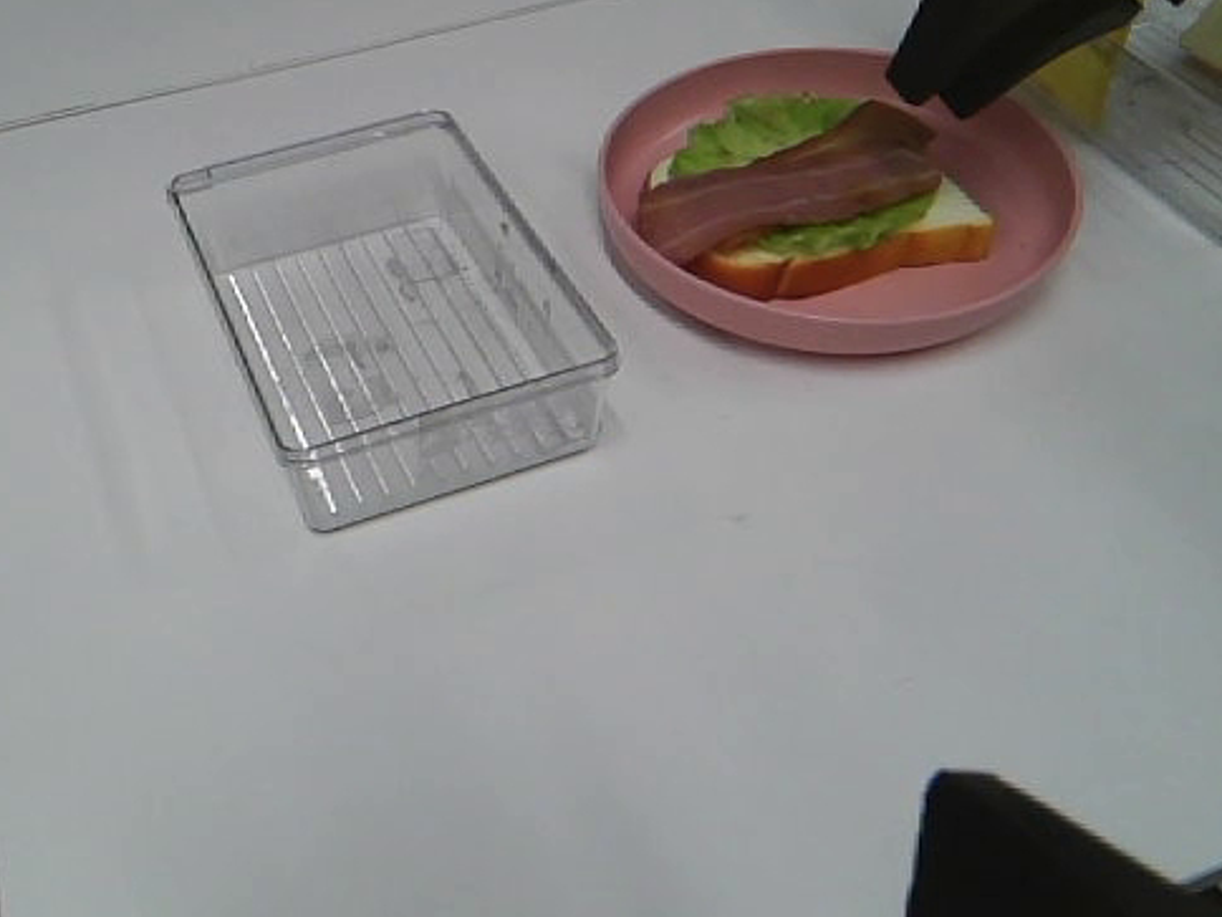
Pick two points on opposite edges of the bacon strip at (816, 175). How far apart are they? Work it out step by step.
Real span ≈ 14.0 cm
Edge pixels: (643, 236), (931, 135)
Span in pixels = √((931 - 643)² + (236 - 135)²) = 305 px
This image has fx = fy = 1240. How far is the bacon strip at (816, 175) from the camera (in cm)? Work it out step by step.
Depth = focal length · real span / span in pixels = 1240 · 14.0 / 305 = 56.9 cm
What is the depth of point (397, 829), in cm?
39.2
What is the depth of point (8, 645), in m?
0.446
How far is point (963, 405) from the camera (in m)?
0.505
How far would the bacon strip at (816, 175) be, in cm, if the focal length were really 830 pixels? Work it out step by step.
Depth = focal length · real span / span in pixels = 830 · 14.0 / 305 = 38.1 cm
